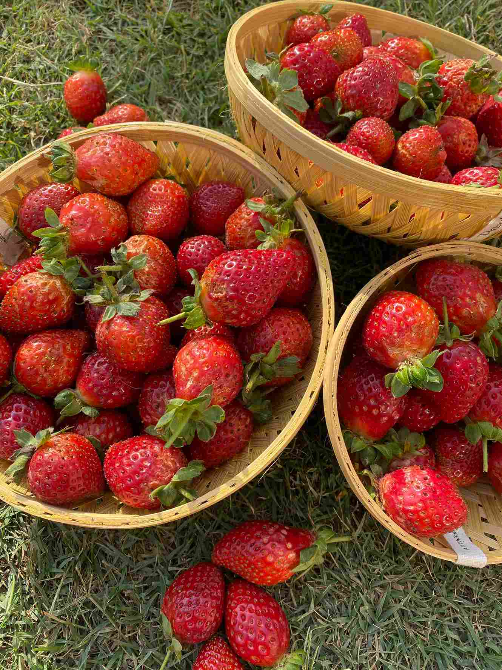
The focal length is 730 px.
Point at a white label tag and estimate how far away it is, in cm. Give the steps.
Pixel: (466, 549)
Opposite edges: (449, 533), (482, 567)
Apparent size = √((482 − 449)² + (567 − 533)²) = 47 px
Actual size ≈ 2.1 cm
Distance from the camera = focal length × actual size ÷ apparent size = 730 × 2.1 ÷ 47 = 32.6 cm
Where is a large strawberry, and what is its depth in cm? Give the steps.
Pixel: (105, 163)
Opposite edges: (51, 159), (159, 165)
Apparent size = √((159 − 51)² + (165 − 159)²) = 108 px
Actual size ≈ 4.9 cm
Distance from the camera = focal length × actual size ÷ apparent size = 730 × 4.9 ÷ 108 = 33.1 cm
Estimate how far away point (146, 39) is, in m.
0.44
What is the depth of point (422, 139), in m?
0.33
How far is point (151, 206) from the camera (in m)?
0.33
